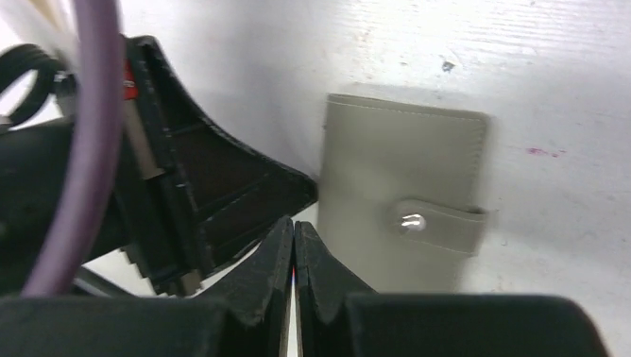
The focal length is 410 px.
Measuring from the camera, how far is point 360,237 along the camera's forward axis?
231mm

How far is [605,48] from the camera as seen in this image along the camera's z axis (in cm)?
16.4

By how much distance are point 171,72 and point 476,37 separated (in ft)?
0.430

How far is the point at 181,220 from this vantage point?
157 mm

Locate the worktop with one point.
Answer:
(565,65)

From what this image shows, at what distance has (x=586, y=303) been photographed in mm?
188

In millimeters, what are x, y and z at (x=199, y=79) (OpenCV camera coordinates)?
(-73, -62, 254)

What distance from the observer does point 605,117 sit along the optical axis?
0.169m

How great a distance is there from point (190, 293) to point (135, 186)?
48mm

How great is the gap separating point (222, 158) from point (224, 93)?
7.8 centimetres

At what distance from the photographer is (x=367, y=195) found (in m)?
0.223

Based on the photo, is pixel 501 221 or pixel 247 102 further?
pixel 247 102

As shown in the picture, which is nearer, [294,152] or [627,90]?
[627,90]

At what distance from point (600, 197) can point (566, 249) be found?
1.07 inches

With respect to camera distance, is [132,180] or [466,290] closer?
[132,180]

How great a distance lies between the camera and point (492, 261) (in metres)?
0.202

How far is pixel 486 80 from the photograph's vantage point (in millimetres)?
185

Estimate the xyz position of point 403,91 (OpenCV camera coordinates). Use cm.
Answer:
(4.3, -4.3, 20.2)
